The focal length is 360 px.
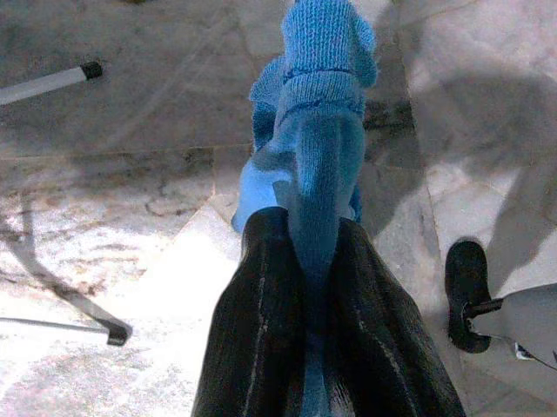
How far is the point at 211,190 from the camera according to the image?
630 mm

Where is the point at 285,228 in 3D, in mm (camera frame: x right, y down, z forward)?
(1, 5, 79)

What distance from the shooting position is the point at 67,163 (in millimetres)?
637

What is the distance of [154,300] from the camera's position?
0.63m

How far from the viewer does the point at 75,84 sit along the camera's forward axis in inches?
25.10

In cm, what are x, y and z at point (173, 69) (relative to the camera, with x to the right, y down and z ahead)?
(-19.4, -25.5, 63.8)

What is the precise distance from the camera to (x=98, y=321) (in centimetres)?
63.0

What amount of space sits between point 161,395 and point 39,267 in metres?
0.32

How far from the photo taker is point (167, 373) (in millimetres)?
627

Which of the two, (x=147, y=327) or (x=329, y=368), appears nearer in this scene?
(x=329, y=368)

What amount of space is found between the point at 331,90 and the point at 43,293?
0.73 metres

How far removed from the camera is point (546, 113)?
63.2 cm

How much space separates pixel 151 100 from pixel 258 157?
0.61 m

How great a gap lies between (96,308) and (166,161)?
0.30 metres

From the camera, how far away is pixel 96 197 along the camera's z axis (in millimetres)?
634

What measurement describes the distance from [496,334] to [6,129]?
89.2cm

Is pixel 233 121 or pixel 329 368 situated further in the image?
pixel 233 121

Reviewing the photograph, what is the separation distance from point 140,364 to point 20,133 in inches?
18.83

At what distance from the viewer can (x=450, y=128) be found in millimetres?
632

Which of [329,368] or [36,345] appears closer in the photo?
[329,368]

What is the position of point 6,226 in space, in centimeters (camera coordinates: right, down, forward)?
(-50.0, 3.2, 63.6)
